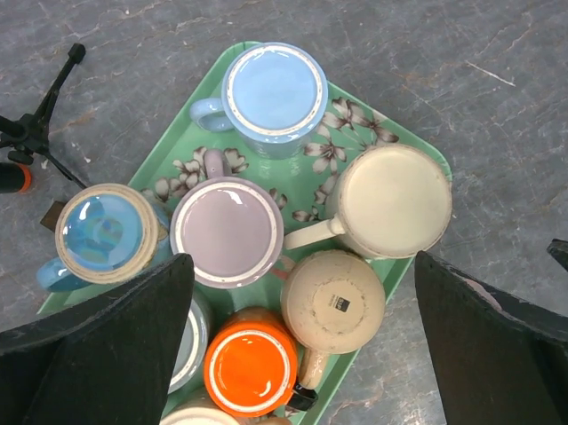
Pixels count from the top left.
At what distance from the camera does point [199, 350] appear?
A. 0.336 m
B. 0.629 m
A
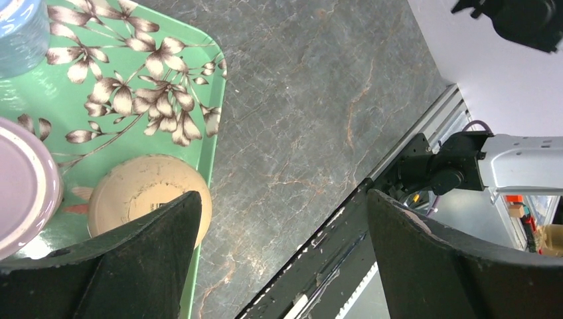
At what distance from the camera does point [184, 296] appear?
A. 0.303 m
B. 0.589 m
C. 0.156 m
A
